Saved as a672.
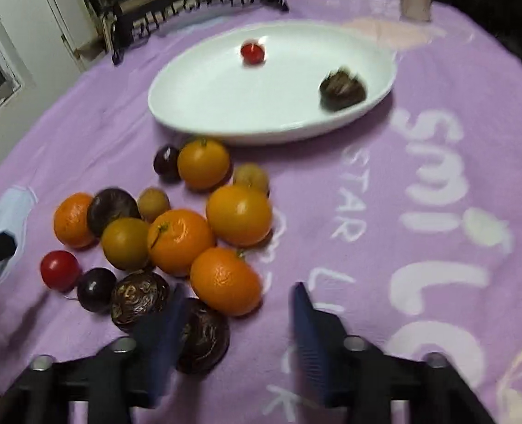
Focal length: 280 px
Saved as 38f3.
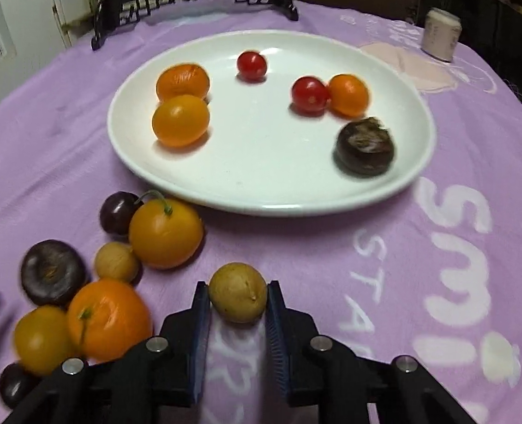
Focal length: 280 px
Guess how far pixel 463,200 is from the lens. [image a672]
16.4 cm.
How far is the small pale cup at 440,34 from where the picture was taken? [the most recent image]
33.7 cm.
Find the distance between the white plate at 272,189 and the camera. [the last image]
17.3 cm.
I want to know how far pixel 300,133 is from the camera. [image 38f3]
20.8 cm.
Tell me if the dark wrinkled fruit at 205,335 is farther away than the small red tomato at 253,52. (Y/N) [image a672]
N.
